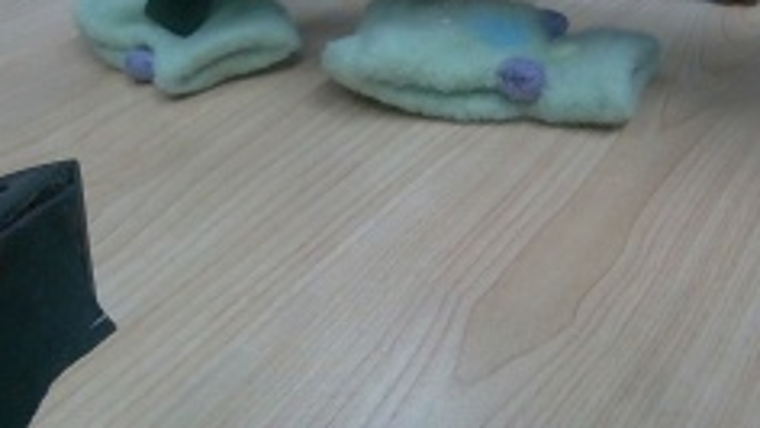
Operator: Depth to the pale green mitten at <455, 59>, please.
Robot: Somewhere near 9.6in.
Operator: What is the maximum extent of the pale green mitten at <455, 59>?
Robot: My estimate is 4.7in.
